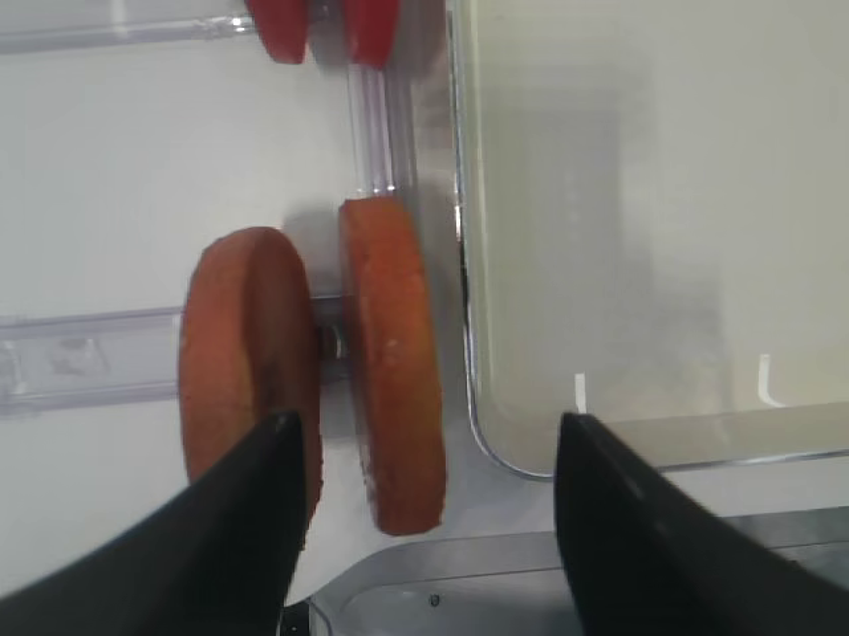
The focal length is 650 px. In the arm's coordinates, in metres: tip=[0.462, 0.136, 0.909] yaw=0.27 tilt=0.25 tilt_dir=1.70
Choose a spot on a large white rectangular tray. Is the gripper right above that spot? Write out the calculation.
Large white rectangular tray: at (637, 198)
Spot straight below the gripper: (425, 395)
Offset right in the picture ≈ 0.083 m
Offset up in the picture ≈ 0.045 m
Picture right, in the arm's axes = (cos(yaw), sin(yaw)) = (cos(0.27), sin(0.27)) = (0.964, 0.267)
Picture up, in the arm's axes = (-sin(yaw), cos(yaw)) = (-0.267, 0.964)
Move = offset right × picture right + offset up × picture up = 0.083 × (0.964, 0.267) + 0.045 × (-0.267, 0.964) = (0.068, 0.066) m
Target = tip + move = (0.462, 0.136) + (0.068, 0.066) = (0.530, 0.202) m
Distance to move = √(0.068² + 0.066²) = 0.095 m
Lined up (within 0.02 m)? 0.095 ≥ 0.02, so no
